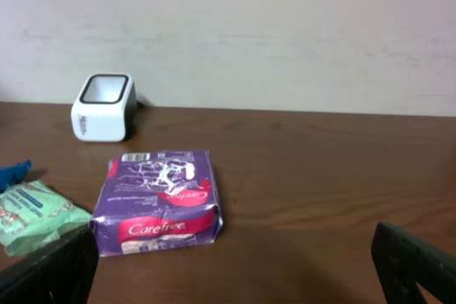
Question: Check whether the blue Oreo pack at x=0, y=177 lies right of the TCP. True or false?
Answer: false

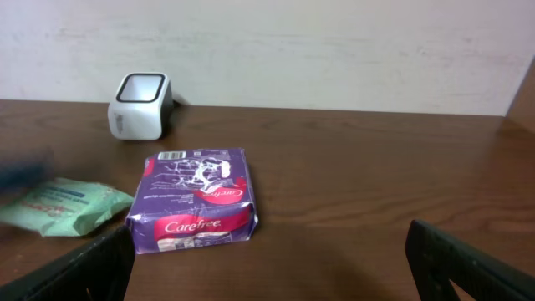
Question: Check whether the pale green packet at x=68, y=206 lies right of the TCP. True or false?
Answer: false

